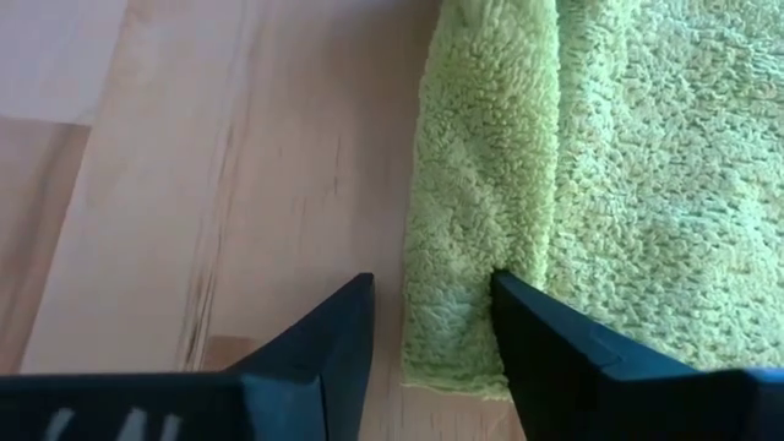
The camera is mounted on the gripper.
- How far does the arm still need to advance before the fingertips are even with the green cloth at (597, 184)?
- 0.6 in.
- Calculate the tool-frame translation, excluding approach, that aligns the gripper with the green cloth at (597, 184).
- Right 1.9 in; up 1.0 in.
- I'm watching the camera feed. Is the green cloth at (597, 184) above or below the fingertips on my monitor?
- Above.
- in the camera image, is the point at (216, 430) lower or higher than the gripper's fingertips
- Lower.
